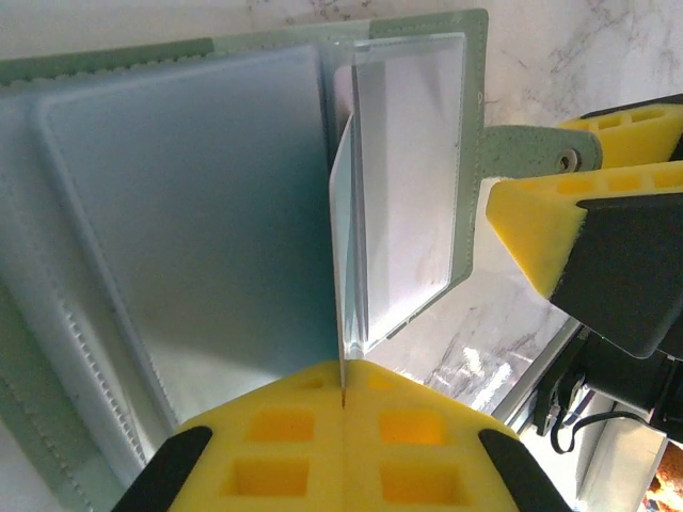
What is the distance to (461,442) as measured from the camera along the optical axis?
0.196ft

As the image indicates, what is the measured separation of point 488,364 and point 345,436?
210 mm

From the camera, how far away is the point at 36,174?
0.065m

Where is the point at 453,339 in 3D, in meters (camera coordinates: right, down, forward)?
(0.055, 0.042, 0.203)

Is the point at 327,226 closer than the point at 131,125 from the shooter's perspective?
No

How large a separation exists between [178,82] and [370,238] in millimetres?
67

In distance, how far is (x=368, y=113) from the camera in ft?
0.363

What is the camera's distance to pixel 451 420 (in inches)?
2.57

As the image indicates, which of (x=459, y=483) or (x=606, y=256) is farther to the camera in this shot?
(x=606, y=256)

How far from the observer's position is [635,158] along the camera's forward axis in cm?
15.5

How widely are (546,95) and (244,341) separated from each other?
0.188 meters

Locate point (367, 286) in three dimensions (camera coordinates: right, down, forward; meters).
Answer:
(0.009, 0.010, 0.130)

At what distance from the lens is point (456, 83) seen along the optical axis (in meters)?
0.138

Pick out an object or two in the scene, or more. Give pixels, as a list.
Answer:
- clear sleeves [192, 212]

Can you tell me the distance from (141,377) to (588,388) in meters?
0.448

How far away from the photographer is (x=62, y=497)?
8.2cm

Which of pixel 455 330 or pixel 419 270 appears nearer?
pixel 419 270

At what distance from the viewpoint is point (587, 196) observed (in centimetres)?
12.1
